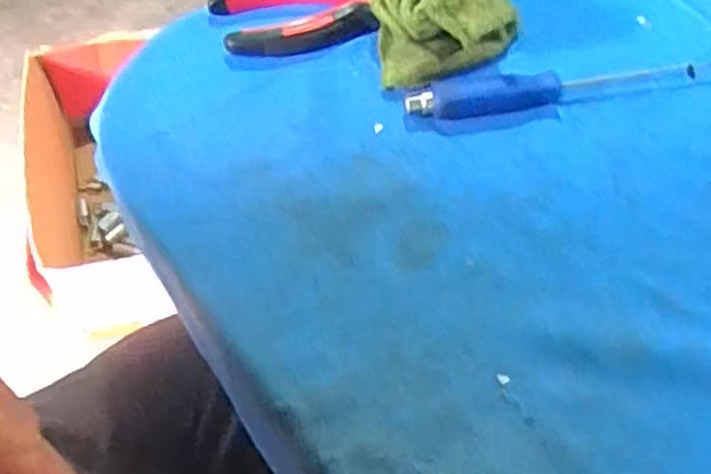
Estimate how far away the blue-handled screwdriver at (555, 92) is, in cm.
46.7
